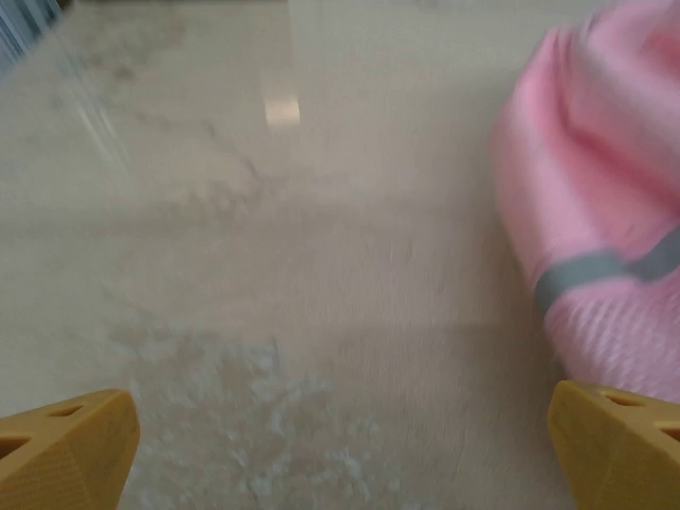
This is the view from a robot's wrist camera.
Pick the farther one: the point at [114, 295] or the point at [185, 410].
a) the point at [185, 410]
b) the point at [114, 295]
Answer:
b) the point at [114, 295]
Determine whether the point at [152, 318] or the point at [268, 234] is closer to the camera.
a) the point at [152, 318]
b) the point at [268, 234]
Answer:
a) the point at [152, 318]
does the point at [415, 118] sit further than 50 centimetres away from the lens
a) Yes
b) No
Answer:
b) No
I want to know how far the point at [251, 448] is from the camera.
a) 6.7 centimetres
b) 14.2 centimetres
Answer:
b) 14.2 centimetres
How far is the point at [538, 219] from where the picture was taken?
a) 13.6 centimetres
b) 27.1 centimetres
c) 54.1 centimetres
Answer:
a) 13.6 centimetres
